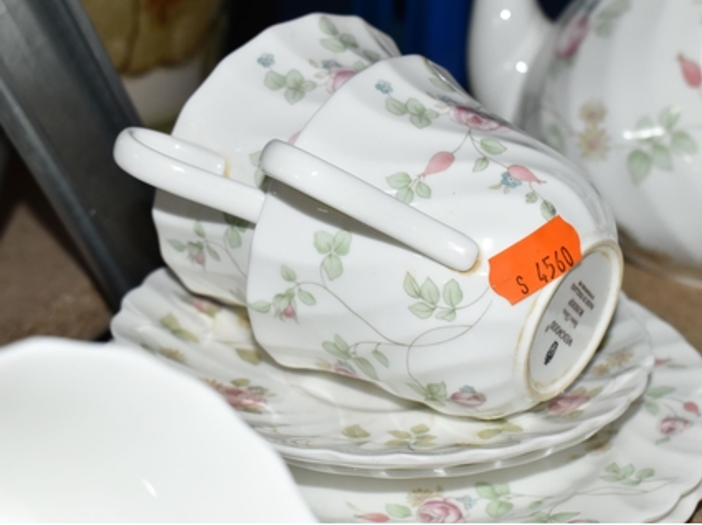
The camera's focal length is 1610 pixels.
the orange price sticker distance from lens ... 39.2cm
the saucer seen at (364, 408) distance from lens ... 43.9cm
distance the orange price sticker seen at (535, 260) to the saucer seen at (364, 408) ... 7.5cm
